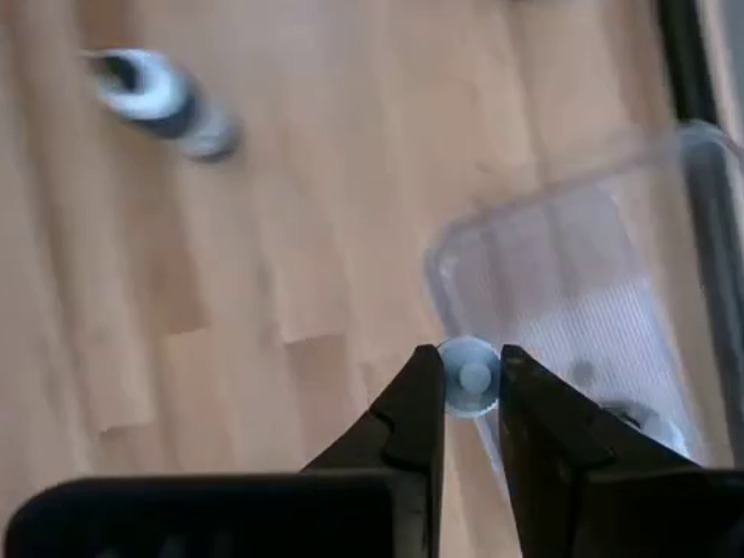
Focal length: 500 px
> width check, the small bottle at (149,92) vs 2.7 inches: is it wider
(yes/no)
No.
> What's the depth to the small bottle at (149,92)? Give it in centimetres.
About 21.7 centimetres from the camera.
